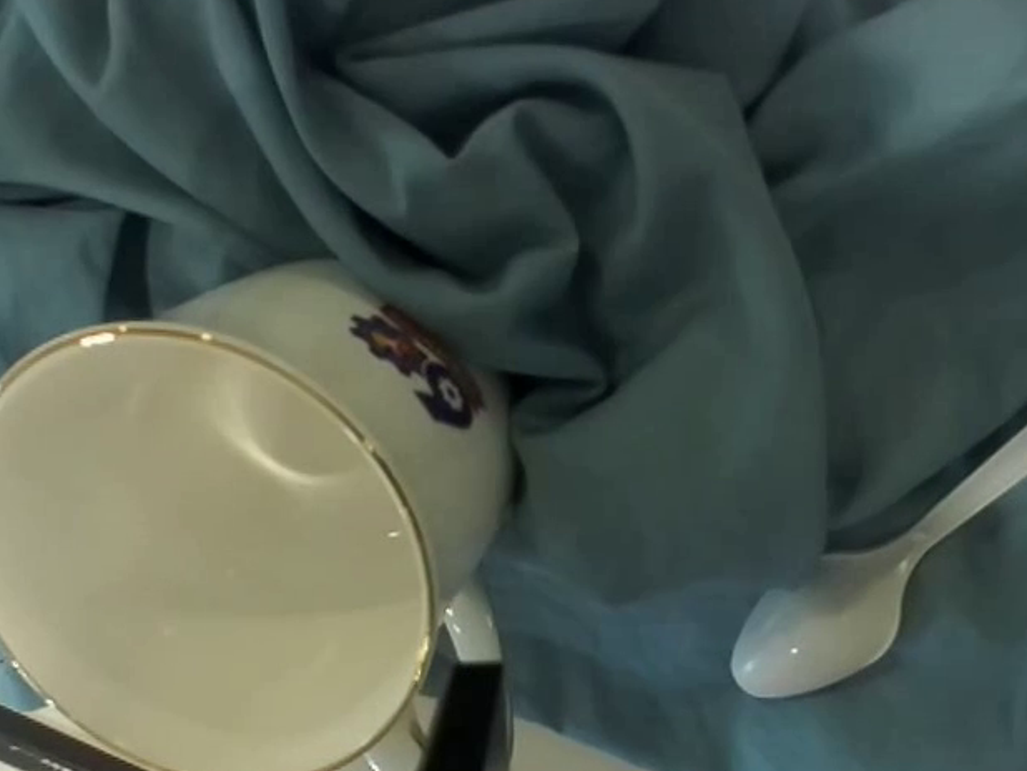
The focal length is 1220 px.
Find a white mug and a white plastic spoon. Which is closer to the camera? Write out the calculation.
White mug: at (190, 550), depth ~ 22.3 cm
White plastic spoon: at (855, 615), depth ~ 29.4 cm
Depths: 22.3 < 29.4
Closer: white mug
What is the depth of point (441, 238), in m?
0.241
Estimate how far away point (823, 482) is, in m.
0.256
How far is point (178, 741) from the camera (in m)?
0.237
